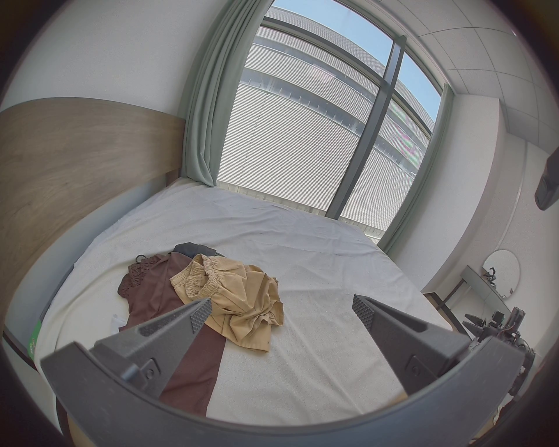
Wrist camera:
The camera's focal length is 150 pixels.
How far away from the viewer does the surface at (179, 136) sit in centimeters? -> 90.4 cm
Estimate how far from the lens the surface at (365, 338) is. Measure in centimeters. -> 42.4 cm
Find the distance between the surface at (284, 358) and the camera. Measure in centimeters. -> 31.6 cm
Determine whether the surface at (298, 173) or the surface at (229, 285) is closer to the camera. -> The surface at (229, 285)
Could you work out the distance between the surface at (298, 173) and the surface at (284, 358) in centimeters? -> 143.8 cm
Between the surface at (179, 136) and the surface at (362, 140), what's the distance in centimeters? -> 171.2 cm
